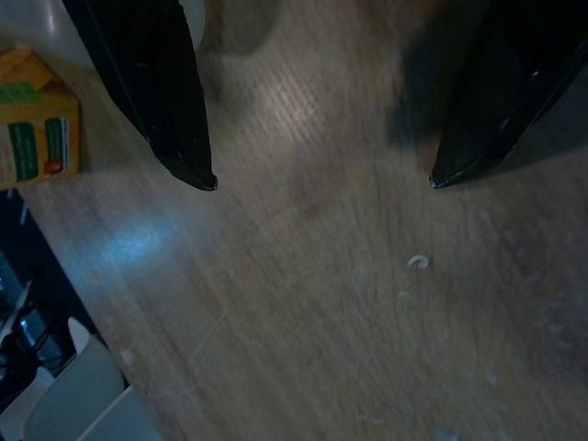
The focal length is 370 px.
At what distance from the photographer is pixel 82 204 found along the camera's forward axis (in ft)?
1.030

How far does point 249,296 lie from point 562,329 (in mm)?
138

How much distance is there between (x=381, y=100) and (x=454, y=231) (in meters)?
0.046

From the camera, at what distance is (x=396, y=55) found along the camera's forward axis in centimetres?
10.7

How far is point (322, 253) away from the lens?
0.499ft

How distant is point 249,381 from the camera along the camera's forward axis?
0.762 ft

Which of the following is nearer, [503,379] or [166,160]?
[166,160]

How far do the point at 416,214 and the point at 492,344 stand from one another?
0.048 meters

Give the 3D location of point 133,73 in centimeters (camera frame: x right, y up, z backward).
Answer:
(-2.9, 2.8, -6.7)

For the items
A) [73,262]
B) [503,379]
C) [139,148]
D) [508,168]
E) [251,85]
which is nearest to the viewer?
[508,168]

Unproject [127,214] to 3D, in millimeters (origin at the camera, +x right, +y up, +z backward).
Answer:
(-120, 9, -264)

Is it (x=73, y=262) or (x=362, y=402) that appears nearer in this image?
(x=362, y=402)

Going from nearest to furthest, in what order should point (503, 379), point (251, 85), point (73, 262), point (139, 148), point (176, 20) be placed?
point (176, 20), point (503, 379), point (251, 85), point (139, 148), point (73, 262)

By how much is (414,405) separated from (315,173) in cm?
10.1

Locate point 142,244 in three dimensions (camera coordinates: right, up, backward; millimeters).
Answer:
(-108, -13, -264)

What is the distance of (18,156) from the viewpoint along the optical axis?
0.241 metres

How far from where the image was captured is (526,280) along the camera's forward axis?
105mm

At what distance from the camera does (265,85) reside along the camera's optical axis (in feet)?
0.463

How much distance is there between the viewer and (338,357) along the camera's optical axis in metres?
0.168

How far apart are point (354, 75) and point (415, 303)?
0.262ft

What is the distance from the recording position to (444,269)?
12.0cm

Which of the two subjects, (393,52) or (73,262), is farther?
(73,262)

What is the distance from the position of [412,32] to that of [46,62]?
0.259 metres
